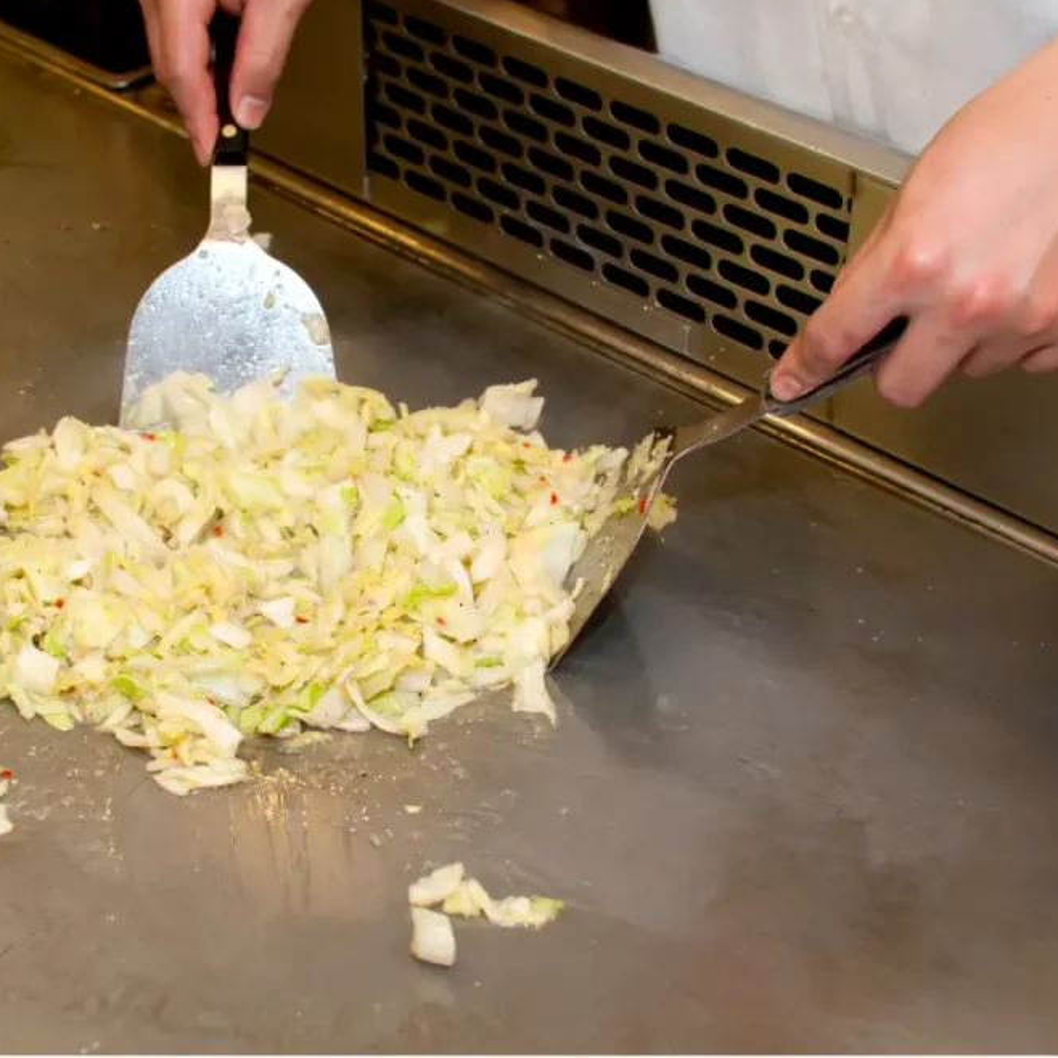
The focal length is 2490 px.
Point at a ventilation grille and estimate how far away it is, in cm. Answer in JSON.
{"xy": [602, 180], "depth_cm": 134.3}
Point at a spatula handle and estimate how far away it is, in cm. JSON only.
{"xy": [222, 90], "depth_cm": 129.6}
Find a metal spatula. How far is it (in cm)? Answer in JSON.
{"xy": [227, 285], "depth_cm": 127.6}
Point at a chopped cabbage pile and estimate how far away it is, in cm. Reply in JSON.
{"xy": [256, 566], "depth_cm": 117.9}
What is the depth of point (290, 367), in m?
1.279
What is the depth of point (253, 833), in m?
1.091
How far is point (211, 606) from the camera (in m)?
1.166
